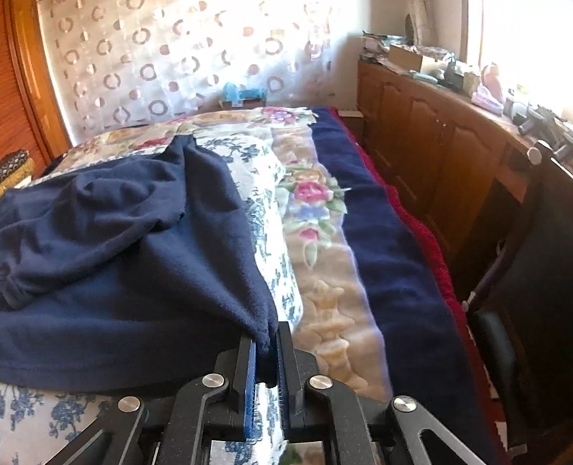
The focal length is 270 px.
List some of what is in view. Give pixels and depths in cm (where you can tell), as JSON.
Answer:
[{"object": "dark chair", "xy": [559, 274]}, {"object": "shirt", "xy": [94, 274], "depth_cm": 18.9}, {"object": "flowered blanket", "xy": [315, 213], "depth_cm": 69.7}, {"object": "wooden cabinet", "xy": [426, 141], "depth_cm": 121.2}]

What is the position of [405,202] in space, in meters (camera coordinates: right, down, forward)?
(0.712, -0.190, 1.520)

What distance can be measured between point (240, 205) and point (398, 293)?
388mm

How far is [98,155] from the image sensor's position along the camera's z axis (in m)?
1.084

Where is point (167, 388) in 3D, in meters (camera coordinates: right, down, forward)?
(-0.068, 0.090, 0.129)

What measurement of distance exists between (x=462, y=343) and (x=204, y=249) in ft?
1.520

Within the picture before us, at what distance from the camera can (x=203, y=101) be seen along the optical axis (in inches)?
74.40

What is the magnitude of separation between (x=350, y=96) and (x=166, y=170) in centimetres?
211.1

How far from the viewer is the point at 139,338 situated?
0.467 ft

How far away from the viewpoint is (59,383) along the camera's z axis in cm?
12.0

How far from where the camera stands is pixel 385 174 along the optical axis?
5.771 feet

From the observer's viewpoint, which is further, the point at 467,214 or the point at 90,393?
the point at 467,214

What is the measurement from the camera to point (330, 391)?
7.1 cm

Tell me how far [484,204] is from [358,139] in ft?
4.514

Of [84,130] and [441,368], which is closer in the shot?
[441,368]

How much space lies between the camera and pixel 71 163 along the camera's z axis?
1040 millimetres

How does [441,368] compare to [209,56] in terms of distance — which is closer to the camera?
[441,368]

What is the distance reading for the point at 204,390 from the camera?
0.228 feet
